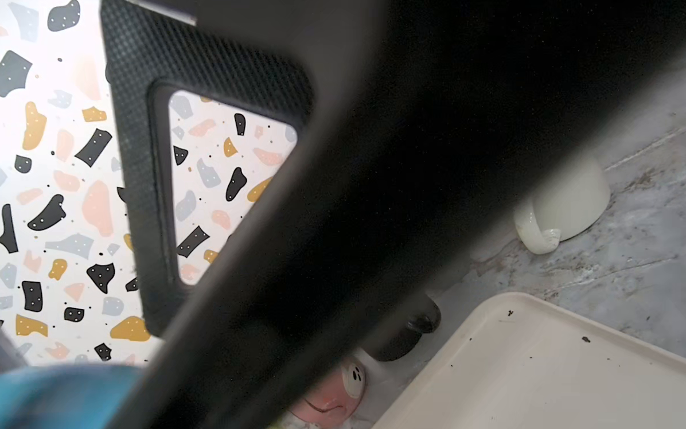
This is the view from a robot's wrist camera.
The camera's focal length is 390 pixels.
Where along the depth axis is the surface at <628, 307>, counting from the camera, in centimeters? 31.3
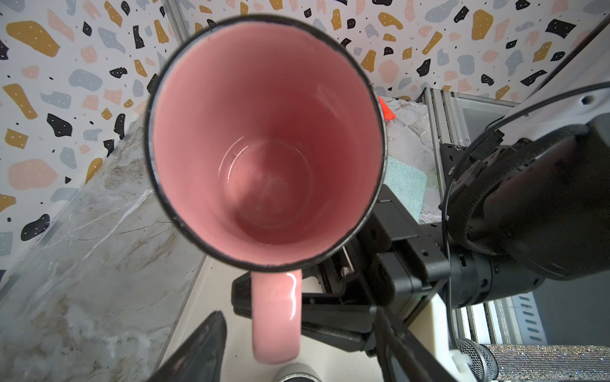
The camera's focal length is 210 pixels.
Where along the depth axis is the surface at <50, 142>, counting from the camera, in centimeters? 38.8
